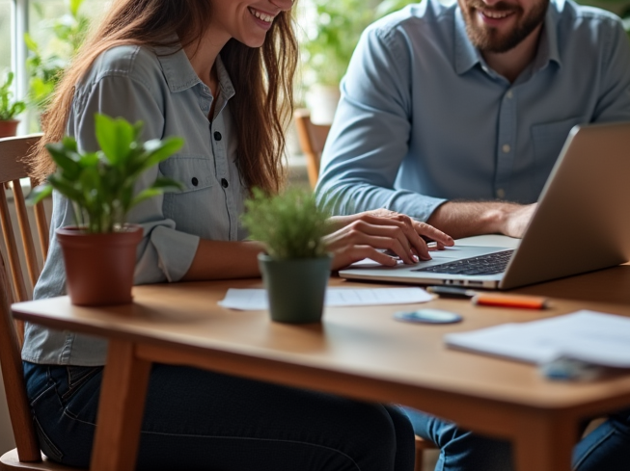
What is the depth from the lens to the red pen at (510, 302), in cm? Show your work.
Edges: (473, 298), (548, 304)
True size parallel to the image plane ≈ 10.3 cm
Apparent size = √((548 - 473)² + (304 - 298)²) = 75 px
Focal length ≈ 1930 px
Distance = focal length × true size / apparent size = 1930 × 10.3 / 75 = 265.1 cm
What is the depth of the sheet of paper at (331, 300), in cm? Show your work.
Edges: (223, 300), (434, 297)
True size parallel to the image plane ≈ 29.7 cm
Apparent size = √((434 - 223)² + (300 - 297)²) = 211 px
Distance = focal length × true size / apparent size = 1930 × 29.7 / 211 = 271.7 cm
